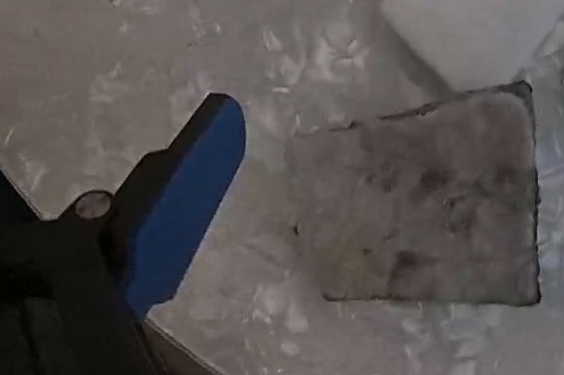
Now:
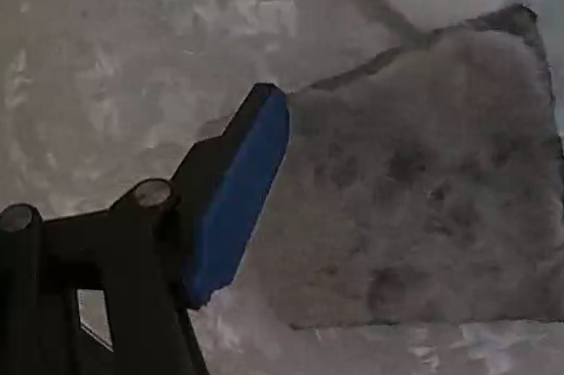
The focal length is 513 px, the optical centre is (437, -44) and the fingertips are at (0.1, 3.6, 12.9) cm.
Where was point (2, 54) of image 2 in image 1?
[92, 62]
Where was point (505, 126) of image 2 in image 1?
[504, 158]
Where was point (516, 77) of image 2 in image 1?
[516, 125]
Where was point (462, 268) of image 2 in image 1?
[460, 258]
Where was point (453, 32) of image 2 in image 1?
[477, 93]
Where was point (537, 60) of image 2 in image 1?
[530, 116]
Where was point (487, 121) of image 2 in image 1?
[494, 154]
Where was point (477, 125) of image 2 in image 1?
[487, 156]
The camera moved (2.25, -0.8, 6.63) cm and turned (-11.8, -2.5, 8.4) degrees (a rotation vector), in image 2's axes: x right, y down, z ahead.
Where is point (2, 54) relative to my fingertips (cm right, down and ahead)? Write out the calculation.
Same point in image 1: (92, 62)
Lens distortion: too large to triangulate
Estimated depth ≈ 13.8 cm
Right of the camera ≈ -16.4 cm
Down from the camera ≈ 3.7 cm
Offset = (right, down, depth) - fingertips = (-16.4, 3.7, 13.8) - (0.1, 3.6, 12.9) = (-16.5, 0.1, 0.9) cm
Between the fingers? no
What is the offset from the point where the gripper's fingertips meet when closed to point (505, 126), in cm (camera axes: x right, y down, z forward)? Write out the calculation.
Same point in image 1: (504, 158)
Lens distortion: too large to triangulate
Estimated depth ≈ 11.5 cm
Right of the camera ≈ 1.6 cm
Down from the camera ≈ 4.0 cm
Offset = (right, down, depth) - fingertips = (1.6, 4.0, 11.5) - (0.1, 3.6, 12.9) = (1.5, 0.4, -1.4) cm
Between the fingers? yes
